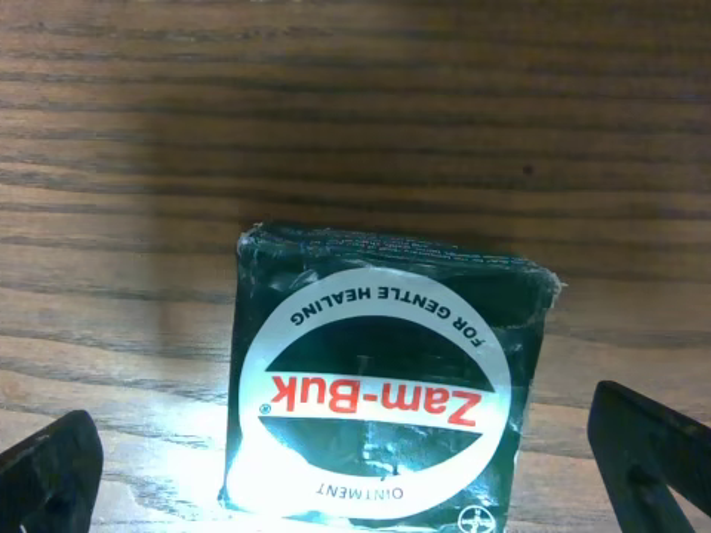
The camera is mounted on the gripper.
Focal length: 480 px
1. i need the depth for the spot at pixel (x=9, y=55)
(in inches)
Approximately 4.1 in.
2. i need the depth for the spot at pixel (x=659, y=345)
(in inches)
Approximately 4.9 in.
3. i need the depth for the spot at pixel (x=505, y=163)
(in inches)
Approximately 4.5 in.
